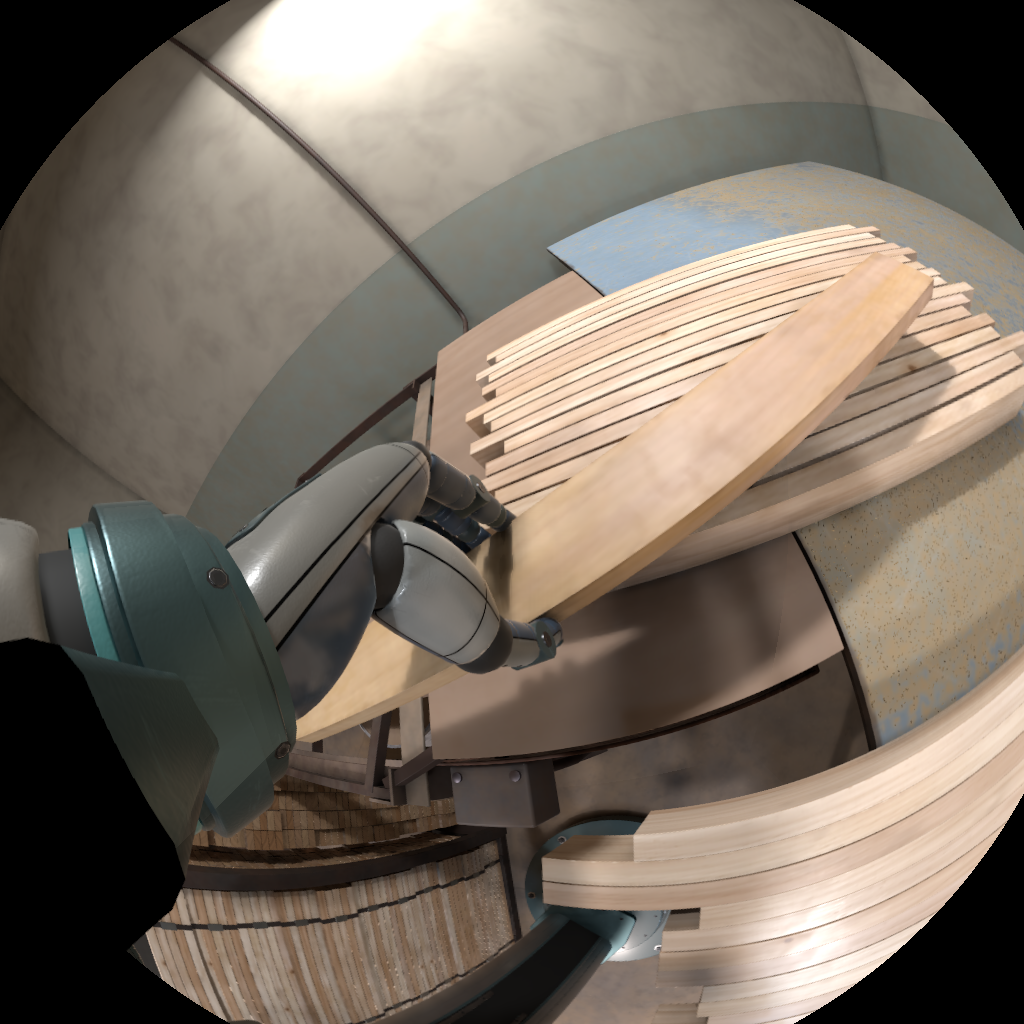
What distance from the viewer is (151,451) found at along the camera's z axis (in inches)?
42.29

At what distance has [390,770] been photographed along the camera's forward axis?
29.6 centimetres

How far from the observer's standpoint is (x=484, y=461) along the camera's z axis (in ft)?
1.167

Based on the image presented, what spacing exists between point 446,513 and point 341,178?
1056mm

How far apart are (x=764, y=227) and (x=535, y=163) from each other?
25.17 inches

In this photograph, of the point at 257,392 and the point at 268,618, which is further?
the point at 257,392

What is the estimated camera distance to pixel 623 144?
560 mm

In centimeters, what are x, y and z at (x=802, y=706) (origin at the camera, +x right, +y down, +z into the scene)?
(74.0, 49.6, 58.2)

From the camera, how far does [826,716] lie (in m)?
0.526

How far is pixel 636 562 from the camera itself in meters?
0.149

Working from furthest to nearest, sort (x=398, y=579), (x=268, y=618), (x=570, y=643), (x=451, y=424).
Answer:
(x=451, y=424), (x=570, y=643), (x=398, y=579), (x=268, y=618)

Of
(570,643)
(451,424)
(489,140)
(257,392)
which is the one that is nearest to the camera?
(570,643)

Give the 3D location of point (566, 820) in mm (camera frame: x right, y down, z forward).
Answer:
(159, 900, 741)

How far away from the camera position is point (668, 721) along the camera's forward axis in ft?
0.619

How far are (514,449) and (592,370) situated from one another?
0.108 meters

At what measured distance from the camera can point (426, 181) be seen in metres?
0.632

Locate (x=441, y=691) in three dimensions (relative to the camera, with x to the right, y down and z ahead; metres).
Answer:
(-0.066, 0.167, 0.294)

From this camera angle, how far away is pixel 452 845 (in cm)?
61.9

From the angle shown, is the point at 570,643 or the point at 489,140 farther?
the point at 489,140

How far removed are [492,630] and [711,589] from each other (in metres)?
0.189

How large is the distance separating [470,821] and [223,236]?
1.457 meters

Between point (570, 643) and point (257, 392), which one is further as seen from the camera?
point (257, 392)

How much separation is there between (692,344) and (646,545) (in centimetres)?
22.5
